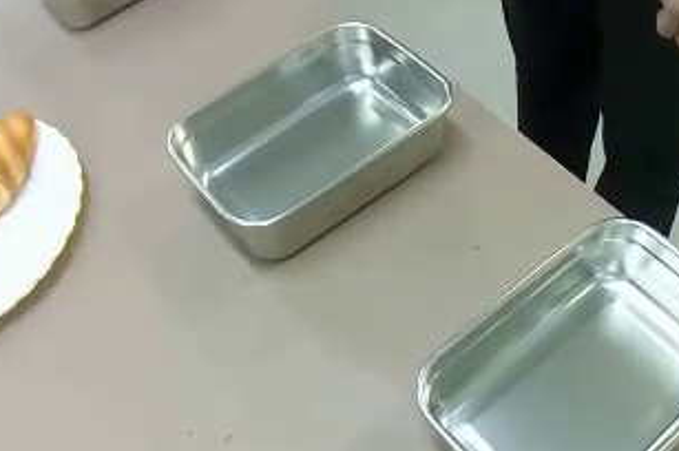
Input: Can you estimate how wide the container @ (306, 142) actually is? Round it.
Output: 19 centimeters
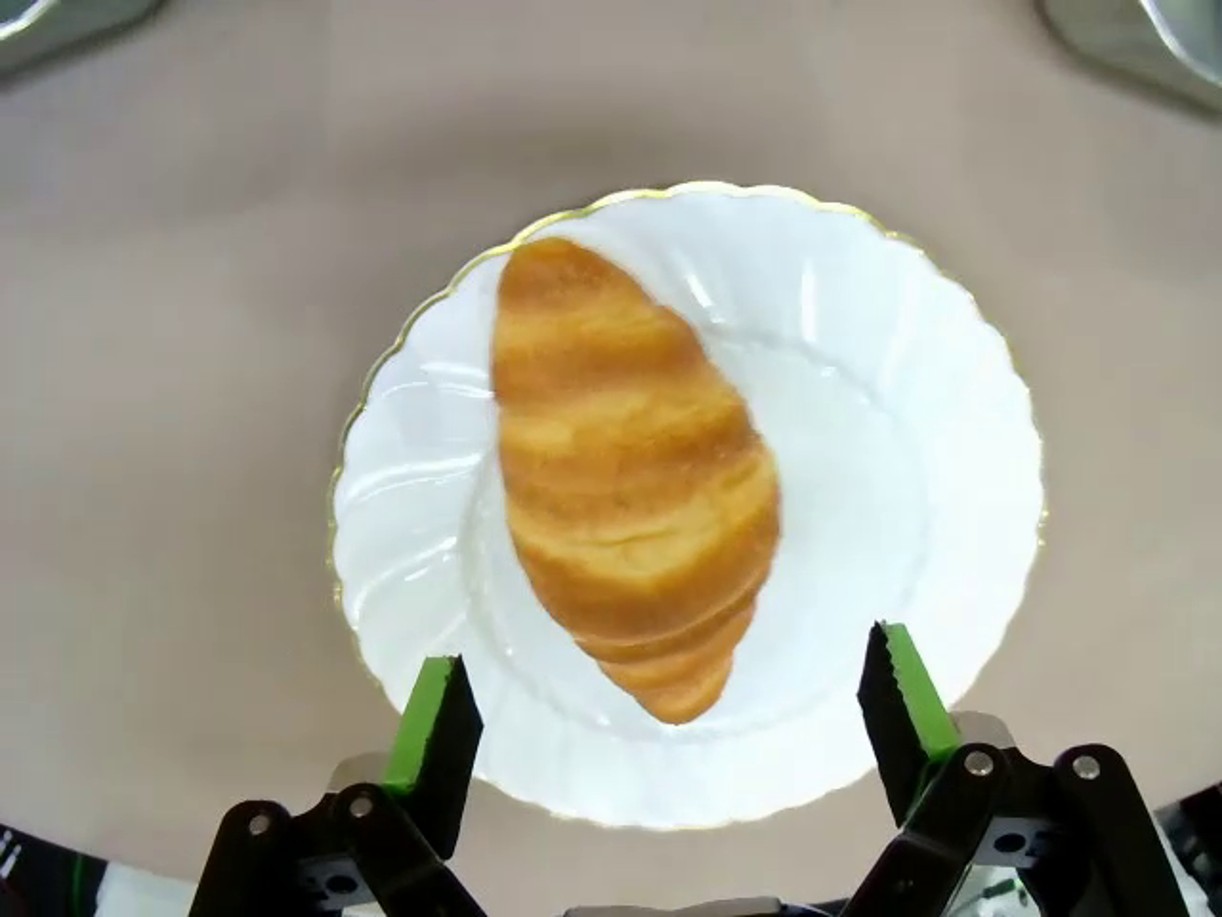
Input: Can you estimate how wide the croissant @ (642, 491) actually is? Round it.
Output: 6 centimeters
